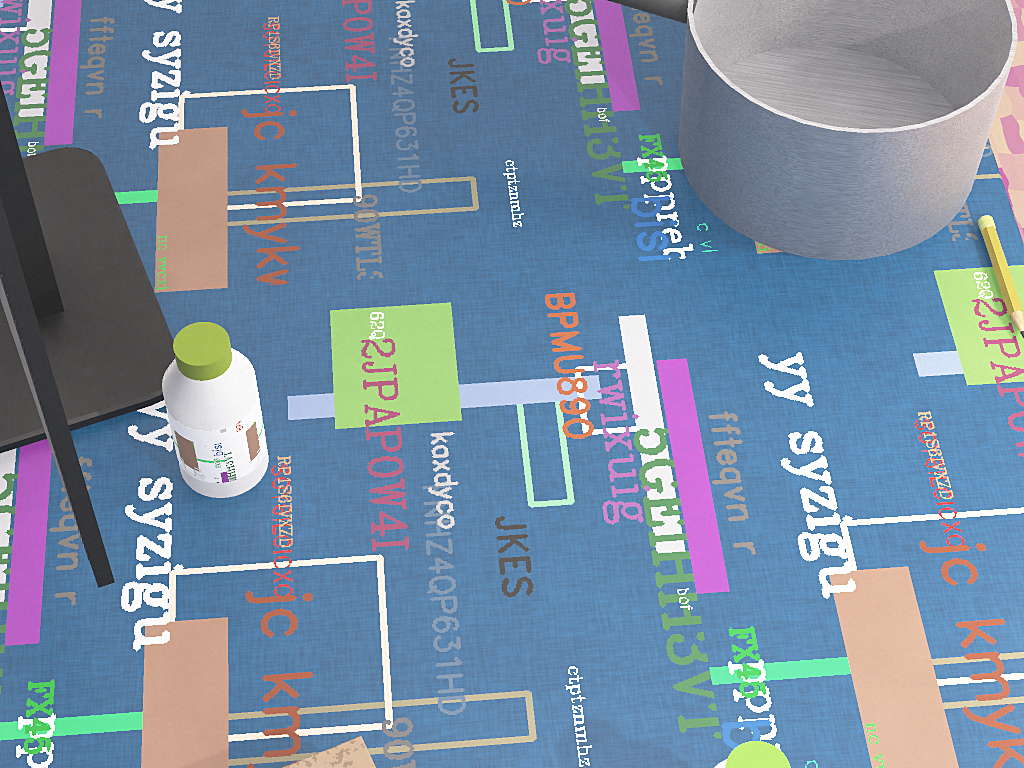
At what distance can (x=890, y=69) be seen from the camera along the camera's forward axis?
1311mm

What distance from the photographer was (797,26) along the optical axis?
1310 mm

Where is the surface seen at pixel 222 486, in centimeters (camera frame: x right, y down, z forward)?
(-16.3, 5.8, 109.0)

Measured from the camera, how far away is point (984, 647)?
3.422 feet

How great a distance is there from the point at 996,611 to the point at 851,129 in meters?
0.287

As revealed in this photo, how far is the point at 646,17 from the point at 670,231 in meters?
0.200

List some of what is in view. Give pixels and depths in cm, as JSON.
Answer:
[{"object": "pencil", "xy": [1002, 272], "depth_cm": 119.4}]

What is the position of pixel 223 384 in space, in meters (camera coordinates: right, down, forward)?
(-0.154, 0.000, 1.035)

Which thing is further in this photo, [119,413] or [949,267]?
[949,267]

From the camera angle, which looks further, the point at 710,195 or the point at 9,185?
the point at 710,195

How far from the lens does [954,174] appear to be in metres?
1.182

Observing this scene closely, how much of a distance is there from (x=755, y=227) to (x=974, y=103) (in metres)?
0.156

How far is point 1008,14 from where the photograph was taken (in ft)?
3.881

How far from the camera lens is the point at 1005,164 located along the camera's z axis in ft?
8.164

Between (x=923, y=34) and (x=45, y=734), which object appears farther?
(x=923, y=34)

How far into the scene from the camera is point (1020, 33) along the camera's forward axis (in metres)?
2.639

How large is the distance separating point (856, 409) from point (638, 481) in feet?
0.461

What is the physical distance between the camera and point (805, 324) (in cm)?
117.9
